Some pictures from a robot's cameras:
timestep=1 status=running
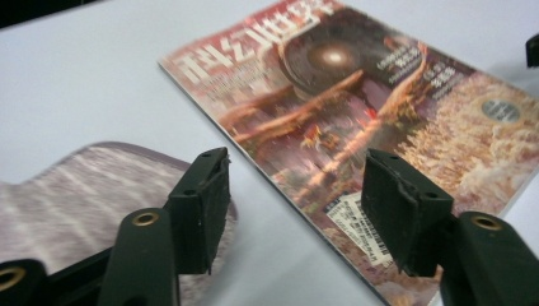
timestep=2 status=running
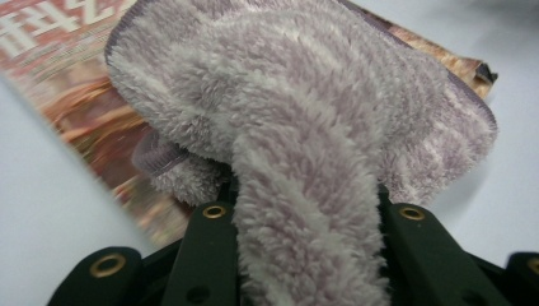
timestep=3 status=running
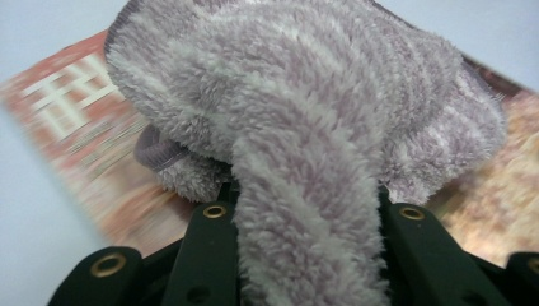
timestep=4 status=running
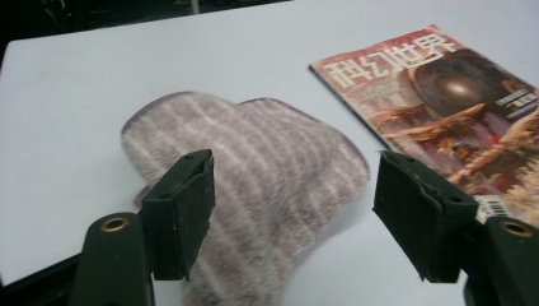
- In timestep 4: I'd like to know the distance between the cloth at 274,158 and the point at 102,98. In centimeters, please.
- 20.0 cm
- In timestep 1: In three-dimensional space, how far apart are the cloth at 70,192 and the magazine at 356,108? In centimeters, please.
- 18.9 cm
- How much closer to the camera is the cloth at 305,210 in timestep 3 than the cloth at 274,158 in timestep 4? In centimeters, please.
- 9.7 cm
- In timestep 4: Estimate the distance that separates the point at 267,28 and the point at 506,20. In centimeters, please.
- 37.9 cm
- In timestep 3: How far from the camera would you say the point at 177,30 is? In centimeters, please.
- 8.8 cm
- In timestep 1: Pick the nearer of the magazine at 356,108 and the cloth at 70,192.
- The cloth
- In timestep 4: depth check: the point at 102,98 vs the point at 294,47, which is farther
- The point at 294,47
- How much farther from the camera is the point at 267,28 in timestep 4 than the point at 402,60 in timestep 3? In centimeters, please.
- 28.1 cm
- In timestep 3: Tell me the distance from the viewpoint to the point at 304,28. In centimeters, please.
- 7.7 cm
